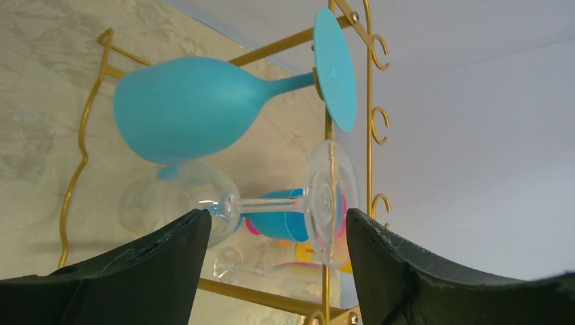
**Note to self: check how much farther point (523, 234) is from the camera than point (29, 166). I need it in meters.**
0.334 m

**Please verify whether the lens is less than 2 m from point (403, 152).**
yes

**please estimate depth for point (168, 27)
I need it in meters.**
0.472 m

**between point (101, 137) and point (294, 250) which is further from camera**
point (294, 250)

